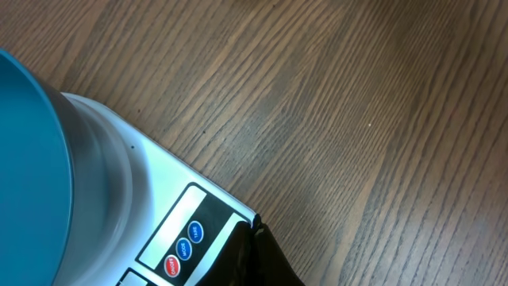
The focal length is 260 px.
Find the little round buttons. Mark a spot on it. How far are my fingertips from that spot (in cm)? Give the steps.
Where the fingertips would meet: pixel (252, 235), depth ≈ 9.5 cm
Little round buttons: pixel (186, 243), depth ≈ 18.4 cm
Forward = object depth - fingertip depth = 18.4 - 9.5 = 8.9 cm
Right of the fingertips ≈ -4.8 cm
Down from the fingertips ≈ 3.8 cm
Total distance = sqrt(forward^2 + right^2 + down^2) = sqrt(8.9^2 + (-4.8)^2 + 3.8^2) = 10.8 cm
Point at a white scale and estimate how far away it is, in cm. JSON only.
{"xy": [119, 183], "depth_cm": 17.0}
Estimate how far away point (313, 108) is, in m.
0.22
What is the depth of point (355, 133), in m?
0.21
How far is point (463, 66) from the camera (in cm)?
22.4
